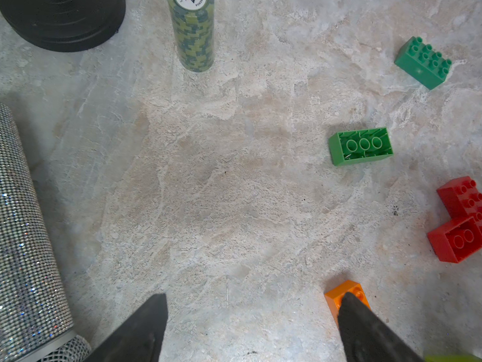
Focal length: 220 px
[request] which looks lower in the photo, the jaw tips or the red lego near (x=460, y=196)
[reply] The jaw tips
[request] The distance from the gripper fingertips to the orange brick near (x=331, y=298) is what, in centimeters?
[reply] 14.2 cm
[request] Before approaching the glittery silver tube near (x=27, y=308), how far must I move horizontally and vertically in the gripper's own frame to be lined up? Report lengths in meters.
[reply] Left: 0.149 m; down: 0.049 m
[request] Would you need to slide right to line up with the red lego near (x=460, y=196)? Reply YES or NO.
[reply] YES
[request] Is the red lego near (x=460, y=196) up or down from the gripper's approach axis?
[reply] Down
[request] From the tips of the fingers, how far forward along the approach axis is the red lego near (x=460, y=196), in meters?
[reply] 0.148 m
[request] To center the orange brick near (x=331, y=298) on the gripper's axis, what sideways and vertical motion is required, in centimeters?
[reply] Right: 7.3 cm; down: 9.8 cm
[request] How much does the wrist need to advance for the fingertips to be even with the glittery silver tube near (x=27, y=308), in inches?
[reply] 1.1 in
